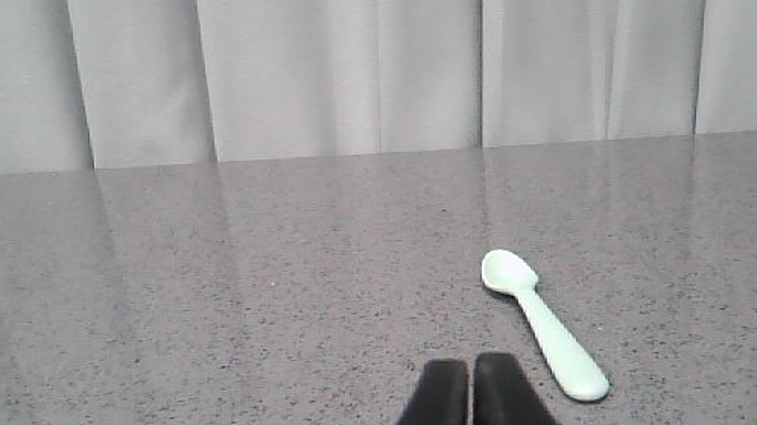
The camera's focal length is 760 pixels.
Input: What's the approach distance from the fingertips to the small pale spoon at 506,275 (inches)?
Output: 12.4 in
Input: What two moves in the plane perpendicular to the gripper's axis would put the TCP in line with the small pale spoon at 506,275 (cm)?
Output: 3.1 cm to the right; 13.1 cm down
